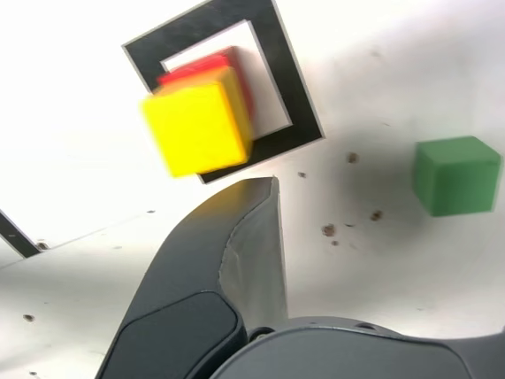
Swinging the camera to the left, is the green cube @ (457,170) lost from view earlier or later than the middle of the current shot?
earlier
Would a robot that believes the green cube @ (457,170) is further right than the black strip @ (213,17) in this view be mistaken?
no
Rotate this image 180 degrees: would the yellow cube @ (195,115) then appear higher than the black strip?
yes
